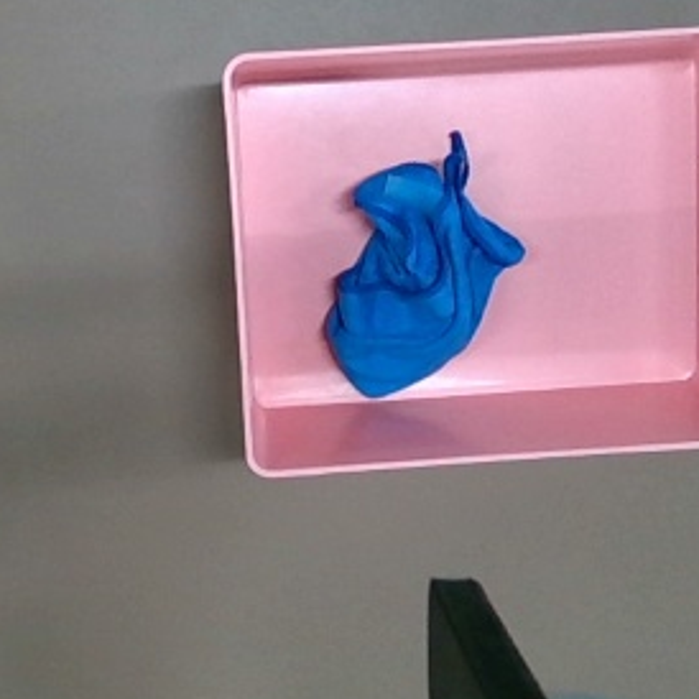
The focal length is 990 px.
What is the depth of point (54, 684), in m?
0.69
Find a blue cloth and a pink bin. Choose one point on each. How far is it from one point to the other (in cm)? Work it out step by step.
Blue cloth: at (409, 307), depth ≈ 62.0 cm
Pink bin: at (636, 154), depth ≈ 64.0 cm
Offset across the image ≈ 18.1 cm
Depth offset = 64.0 − 62.0 = 2.0 cm
Distance = √(offset across the image² + depth offset²) = √(18.1² + 2.0²) = 18.2 cm
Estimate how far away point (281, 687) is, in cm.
69.1
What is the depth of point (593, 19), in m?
0.63
